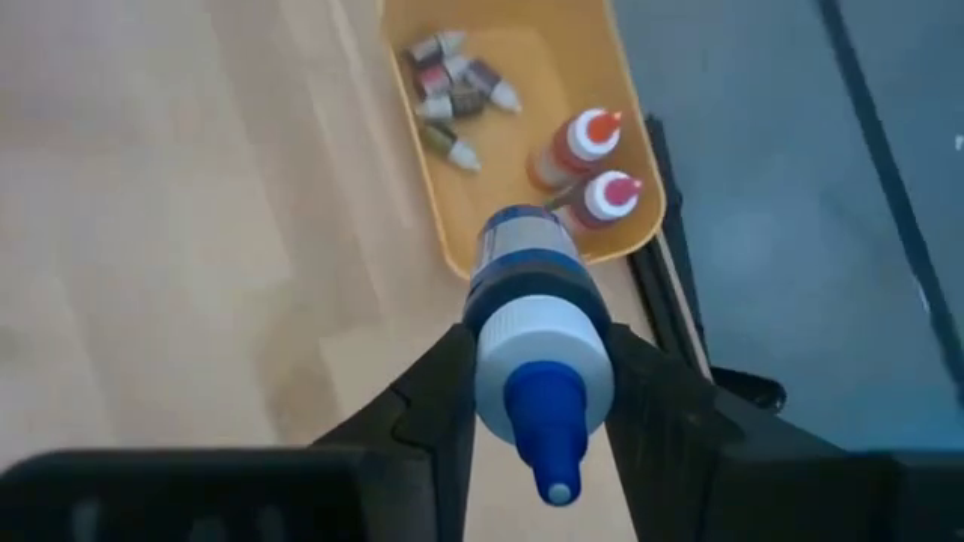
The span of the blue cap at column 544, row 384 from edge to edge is 0.012 metres.
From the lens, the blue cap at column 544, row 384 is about 0.087 metres away.
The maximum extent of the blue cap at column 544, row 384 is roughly 0.024 metres.
